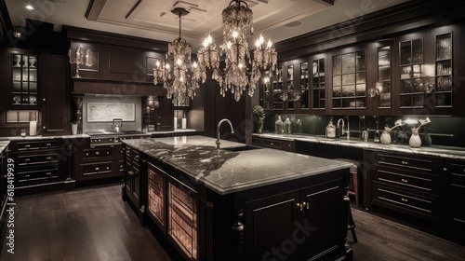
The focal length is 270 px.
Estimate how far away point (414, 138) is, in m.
3.773
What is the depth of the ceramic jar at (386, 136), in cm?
420.7
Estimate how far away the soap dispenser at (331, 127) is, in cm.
516.8
